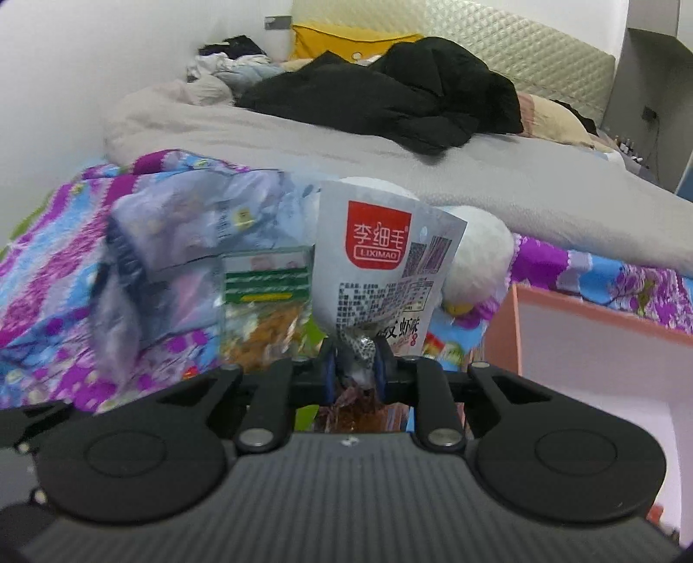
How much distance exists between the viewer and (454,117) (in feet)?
2.07

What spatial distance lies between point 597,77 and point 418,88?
4.719 feet

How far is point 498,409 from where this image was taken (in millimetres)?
63

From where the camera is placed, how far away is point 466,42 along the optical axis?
1.26 metres

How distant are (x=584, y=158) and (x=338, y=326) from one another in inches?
32.80

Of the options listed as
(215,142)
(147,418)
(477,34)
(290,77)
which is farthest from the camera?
(477,34)

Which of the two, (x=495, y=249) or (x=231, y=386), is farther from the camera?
(x=495, y=249)

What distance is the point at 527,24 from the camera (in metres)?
1.10

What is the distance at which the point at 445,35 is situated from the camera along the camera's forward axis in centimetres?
126.3

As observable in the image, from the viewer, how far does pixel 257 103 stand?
610 mm

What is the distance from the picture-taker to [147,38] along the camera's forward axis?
969 mm

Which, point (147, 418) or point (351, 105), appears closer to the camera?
point (147, 418)

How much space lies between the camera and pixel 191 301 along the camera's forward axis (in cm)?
30.6

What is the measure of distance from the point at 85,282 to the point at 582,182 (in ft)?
2.82

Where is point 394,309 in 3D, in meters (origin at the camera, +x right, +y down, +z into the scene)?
(0.017, 0.015, 0.123)

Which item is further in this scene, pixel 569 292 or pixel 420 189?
pixel 420 189

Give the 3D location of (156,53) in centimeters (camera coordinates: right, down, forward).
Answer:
(-93.4, -103.5, 106.9)

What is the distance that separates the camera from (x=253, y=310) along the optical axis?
0.31 metres

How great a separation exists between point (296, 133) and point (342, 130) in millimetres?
89

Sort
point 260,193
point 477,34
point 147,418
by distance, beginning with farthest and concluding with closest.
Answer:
1. point 477,34
2. point 260,193
3. point 147,418

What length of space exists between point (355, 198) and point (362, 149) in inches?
18.81

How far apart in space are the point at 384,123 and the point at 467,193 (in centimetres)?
22.9

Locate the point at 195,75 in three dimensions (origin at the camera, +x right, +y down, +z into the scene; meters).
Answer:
(-0.795, -0.987, 1.286)
